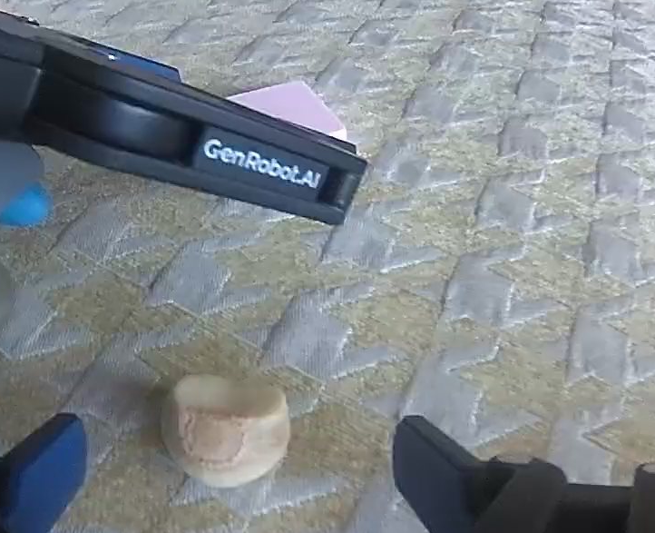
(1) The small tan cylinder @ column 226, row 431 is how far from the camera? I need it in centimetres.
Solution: Approximately 15.3 cm
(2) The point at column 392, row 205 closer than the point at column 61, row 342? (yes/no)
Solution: No
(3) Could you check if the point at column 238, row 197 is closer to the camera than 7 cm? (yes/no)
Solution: No
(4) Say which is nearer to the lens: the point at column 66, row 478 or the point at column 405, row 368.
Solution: The point at column 66, row 478
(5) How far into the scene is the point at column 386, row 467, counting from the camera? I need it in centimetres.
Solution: Approximately 17.3 cm
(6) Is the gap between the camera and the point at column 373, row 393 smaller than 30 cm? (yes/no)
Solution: Yes
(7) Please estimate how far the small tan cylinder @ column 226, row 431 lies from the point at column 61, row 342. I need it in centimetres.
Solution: Approximately 7.4 cm
